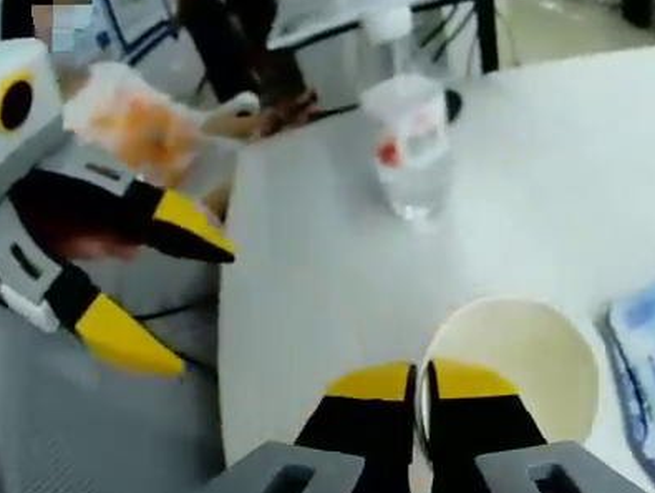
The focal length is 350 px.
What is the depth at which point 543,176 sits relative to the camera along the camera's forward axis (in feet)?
0.889

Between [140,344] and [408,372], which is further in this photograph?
[140,344]

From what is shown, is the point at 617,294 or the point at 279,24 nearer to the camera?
the point at 617,294

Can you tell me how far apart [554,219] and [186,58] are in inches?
134.28

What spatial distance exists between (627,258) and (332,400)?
0.817ft

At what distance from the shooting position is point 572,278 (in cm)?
20.7

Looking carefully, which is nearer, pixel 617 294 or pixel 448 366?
pixel 448 366

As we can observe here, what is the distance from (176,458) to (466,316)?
0.264 m

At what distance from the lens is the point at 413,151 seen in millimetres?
226

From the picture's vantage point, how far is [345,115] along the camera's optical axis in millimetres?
440

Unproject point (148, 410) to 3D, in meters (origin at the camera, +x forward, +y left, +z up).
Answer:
(0.267, 0.172, -0.151)

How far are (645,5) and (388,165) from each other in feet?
11.251

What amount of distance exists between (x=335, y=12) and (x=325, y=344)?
1.091 feet

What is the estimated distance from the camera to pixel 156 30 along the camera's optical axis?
2.296m

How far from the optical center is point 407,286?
0.840ft

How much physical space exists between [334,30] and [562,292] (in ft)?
1.061

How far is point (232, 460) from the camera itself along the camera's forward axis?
212mm

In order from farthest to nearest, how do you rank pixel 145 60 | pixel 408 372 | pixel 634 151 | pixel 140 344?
pixel 145 60 → pixel 634 151 → pixel 140 344 → pixel 408 372

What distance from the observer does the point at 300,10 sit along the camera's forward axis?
15.43 inches

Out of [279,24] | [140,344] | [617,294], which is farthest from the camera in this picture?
[279,24]

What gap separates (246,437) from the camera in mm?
222

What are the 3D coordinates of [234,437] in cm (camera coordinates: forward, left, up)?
(22.4, 7.5, -13.8)

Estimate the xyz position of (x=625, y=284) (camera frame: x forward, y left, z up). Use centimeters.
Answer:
(18.4, -20.9, -3.6)
